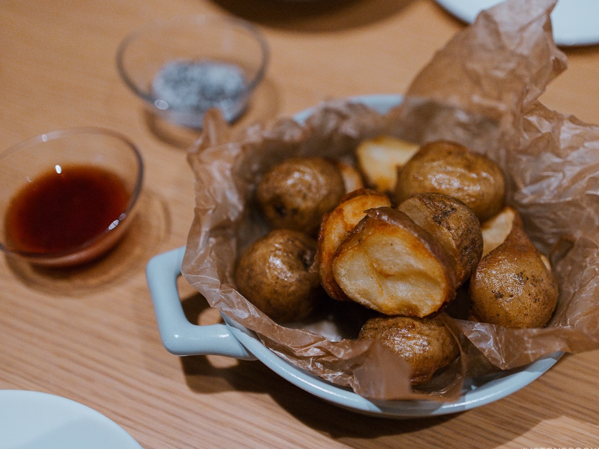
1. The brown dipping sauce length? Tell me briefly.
around 61 millimeters
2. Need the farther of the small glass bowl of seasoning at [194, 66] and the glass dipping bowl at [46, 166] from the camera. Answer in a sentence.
I think the small glass bowl of seasoning.
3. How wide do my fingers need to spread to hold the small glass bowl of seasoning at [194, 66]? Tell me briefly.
Close to 90 millimeters.
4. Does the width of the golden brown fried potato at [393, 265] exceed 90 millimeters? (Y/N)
N
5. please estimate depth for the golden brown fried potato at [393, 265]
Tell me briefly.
Looks like 248 millimeters.
